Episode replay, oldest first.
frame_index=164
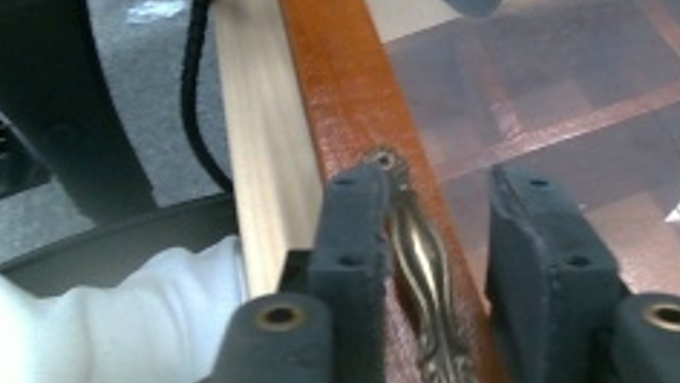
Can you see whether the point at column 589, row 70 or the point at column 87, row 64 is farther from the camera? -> The point at column 87, row 64.
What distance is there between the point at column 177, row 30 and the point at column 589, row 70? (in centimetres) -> About 152 cm.
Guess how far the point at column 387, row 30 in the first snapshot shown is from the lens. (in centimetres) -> About 19 cm.
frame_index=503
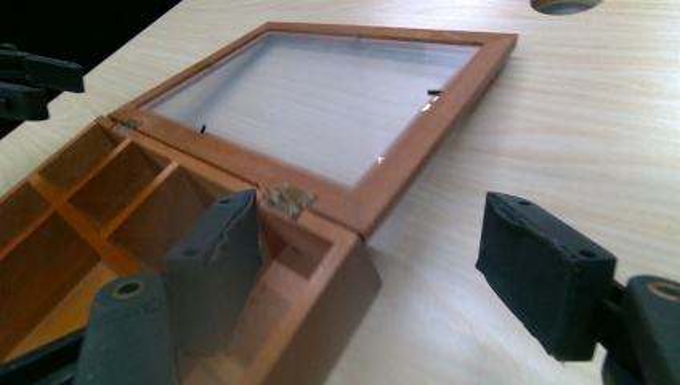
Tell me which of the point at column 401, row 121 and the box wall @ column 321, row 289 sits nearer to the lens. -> The box wall @ column 321, row 289.
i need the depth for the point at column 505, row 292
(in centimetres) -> About 9 cm.
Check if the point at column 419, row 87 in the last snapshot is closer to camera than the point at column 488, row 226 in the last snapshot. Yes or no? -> No.
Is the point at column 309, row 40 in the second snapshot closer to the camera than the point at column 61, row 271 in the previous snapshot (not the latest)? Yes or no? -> Yes.
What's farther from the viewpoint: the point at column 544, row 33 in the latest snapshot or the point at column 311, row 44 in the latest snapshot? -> The point at column 311, row 44 in the latest snapshot.
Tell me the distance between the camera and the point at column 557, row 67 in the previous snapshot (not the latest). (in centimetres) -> About 18 cm.
